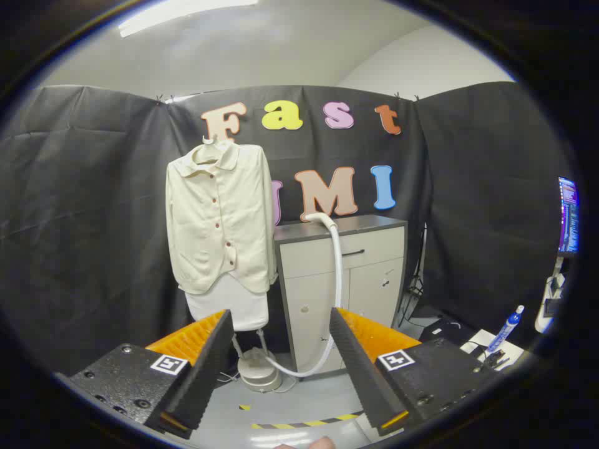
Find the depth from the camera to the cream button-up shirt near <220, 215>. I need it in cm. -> 69.4
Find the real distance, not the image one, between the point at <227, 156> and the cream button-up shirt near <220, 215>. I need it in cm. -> 25.2
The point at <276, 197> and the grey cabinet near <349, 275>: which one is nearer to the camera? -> grey cabinet near <349, 275>
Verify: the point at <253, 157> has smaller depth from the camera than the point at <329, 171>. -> yes
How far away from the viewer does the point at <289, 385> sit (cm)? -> 85.4
